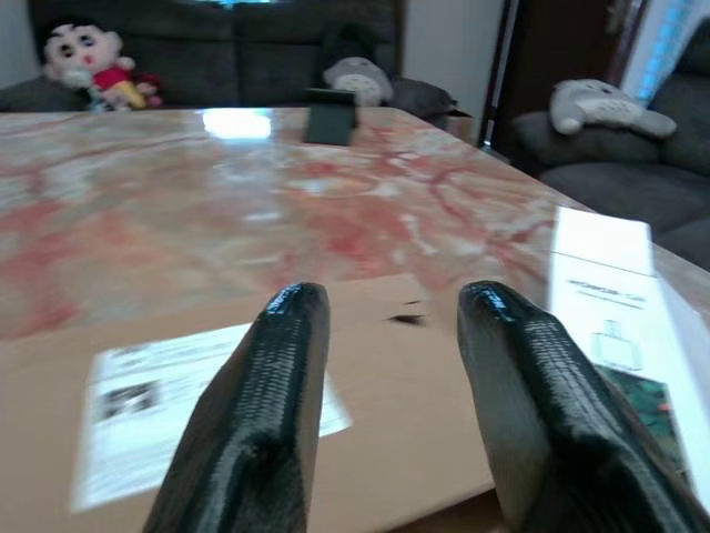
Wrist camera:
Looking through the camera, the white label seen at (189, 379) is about 8 inches away.
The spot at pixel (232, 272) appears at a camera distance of 13 inches.
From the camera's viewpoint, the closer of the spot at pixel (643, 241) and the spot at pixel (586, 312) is the spot at pixel (586, 312).
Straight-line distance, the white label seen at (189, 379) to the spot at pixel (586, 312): 8 inches.
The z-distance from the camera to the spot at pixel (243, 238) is 15 inches.
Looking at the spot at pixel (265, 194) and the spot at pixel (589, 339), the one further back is the spot at pixel (265, 194).
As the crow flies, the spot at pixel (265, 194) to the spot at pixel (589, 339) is 13 inches.
